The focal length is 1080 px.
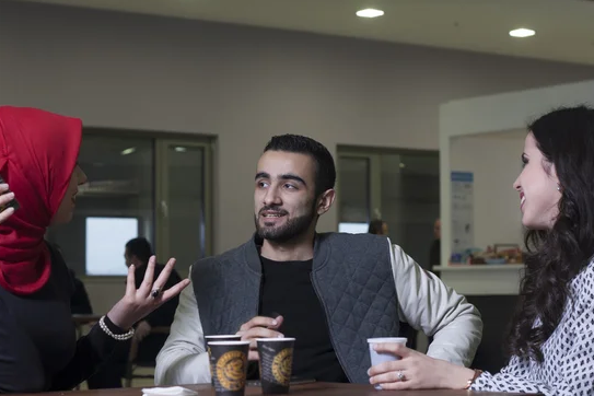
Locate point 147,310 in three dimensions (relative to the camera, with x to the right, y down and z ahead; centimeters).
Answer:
(-35, 26, 252)

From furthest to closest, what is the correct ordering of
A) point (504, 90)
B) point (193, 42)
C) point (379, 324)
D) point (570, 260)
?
point (504, 90)
point (193, 42)
point (379, 324)
point (570, 260)

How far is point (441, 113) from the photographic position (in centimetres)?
912

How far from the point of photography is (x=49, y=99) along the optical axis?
892cm

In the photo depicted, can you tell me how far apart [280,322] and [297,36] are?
808cm

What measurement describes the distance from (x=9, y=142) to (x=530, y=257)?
1178mm

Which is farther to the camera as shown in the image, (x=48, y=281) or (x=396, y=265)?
(x=396, y=265)

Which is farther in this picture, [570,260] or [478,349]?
[478,349]

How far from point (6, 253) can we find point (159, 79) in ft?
24.0

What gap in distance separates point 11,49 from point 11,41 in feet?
0.23

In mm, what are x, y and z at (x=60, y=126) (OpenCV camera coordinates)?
(-528, -160, 2417)

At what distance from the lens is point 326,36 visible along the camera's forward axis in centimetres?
1044

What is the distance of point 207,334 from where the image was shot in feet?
9.70

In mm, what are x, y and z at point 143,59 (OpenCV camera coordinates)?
(-1334, -1205, 9416)

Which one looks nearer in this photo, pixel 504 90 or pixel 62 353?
pixel 62 353

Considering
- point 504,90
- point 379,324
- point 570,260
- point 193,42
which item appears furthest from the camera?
point 504,90

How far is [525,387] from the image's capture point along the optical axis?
2195mm

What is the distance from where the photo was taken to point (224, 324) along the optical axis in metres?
2.94

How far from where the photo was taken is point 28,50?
8883 mm

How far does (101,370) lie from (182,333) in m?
4.01

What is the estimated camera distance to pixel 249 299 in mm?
2952

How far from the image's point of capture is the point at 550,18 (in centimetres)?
934

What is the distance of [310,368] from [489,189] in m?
6.91
